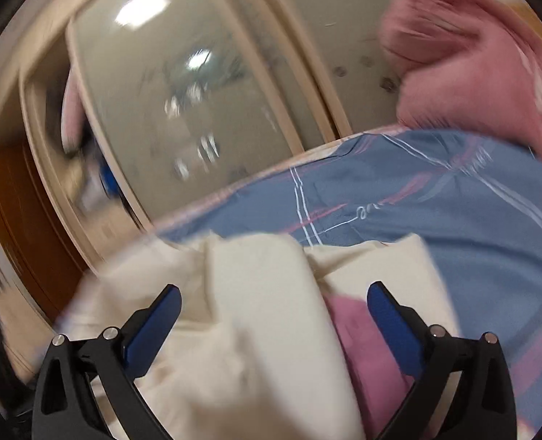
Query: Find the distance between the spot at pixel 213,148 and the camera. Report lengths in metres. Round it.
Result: 0.86
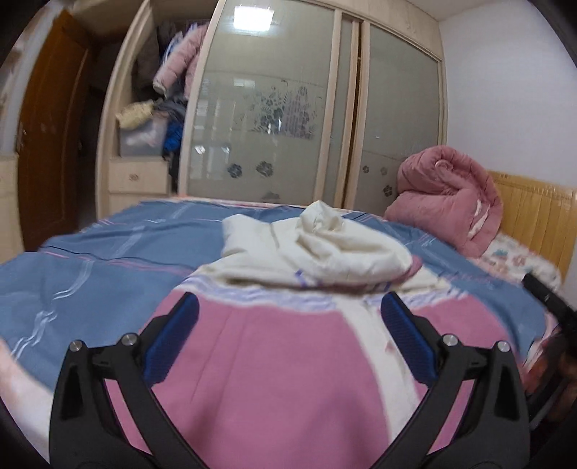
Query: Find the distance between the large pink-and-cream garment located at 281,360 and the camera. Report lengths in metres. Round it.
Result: 0.18
